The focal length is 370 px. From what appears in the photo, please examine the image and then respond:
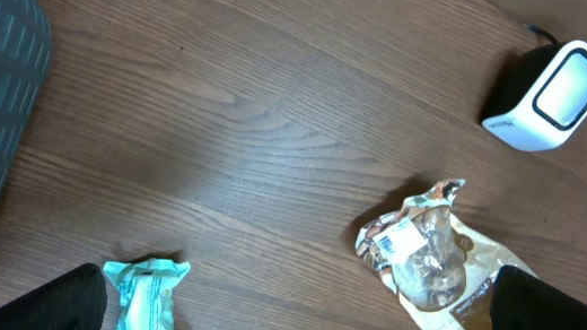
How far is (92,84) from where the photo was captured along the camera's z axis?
1.162 ft

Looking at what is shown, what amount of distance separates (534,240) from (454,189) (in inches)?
7.45

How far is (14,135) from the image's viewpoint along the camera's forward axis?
1.026 ft

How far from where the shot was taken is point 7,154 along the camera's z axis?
0.32 metres

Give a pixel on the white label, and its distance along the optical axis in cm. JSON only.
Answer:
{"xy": [387, 244], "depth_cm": 43.0}

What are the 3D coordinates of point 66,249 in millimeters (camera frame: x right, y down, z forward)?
(-222, 82, 357)

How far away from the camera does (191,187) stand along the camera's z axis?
38.8cm

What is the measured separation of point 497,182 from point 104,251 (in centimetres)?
49.8

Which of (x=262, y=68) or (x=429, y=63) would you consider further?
(x=429, y=63)

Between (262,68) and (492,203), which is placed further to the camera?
(492,203)

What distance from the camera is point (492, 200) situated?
0.51 m

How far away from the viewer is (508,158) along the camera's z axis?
1.678 ft

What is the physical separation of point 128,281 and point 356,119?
0.30 m

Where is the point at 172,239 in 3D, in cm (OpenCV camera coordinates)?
(-12.7, 7.7, 38.6)

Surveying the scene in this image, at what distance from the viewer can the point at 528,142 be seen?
469mm

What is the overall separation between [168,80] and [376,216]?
0.942 ft

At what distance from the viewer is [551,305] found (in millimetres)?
73

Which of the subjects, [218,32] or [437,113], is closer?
[218,32]
